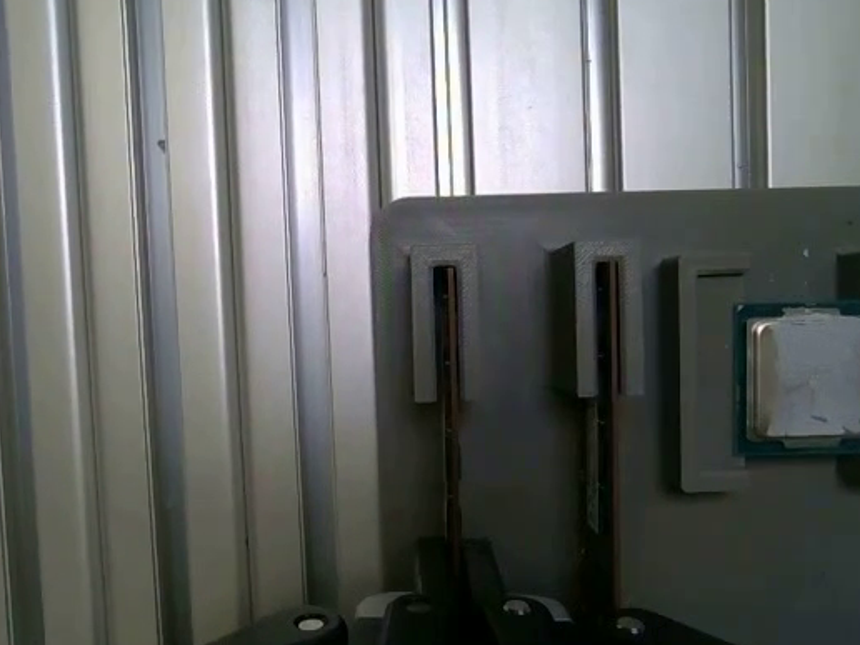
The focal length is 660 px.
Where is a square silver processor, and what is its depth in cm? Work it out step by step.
Pixel: (810, 357)
Edge pixels: (812, 310), (812, 440)
Apparent span = 440 - 310 = 130 px
Physical span ≈ 3.1 cm
Depth = focal length × physical span / apparent span = 660 × 3.1 / 130 = 15.7 cm
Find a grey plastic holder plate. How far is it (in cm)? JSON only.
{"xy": [802, 564], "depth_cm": 17.0}
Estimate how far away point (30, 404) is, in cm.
17.2
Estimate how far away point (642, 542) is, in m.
0.17
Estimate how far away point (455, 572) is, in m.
0.14
